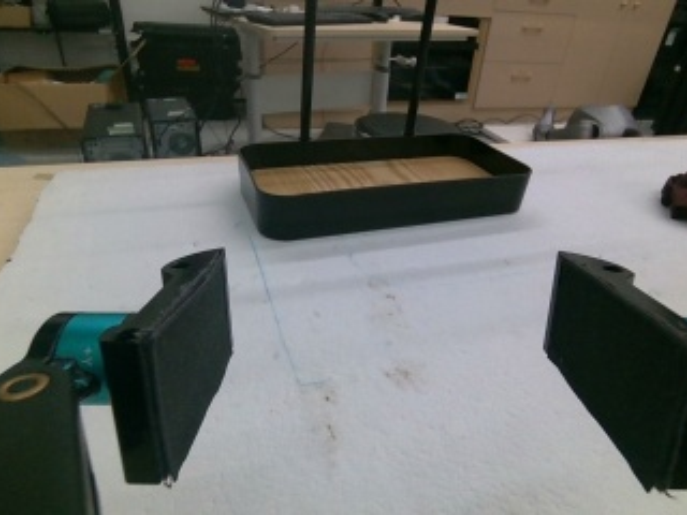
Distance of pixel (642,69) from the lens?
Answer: roughly 2.89 m
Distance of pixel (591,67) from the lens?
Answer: roughly 2.85 m
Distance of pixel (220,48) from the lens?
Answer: roughly 2.52 m
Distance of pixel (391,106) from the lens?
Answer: roughly 2.85 m
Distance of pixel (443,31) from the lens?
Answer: roughly 1.60 m
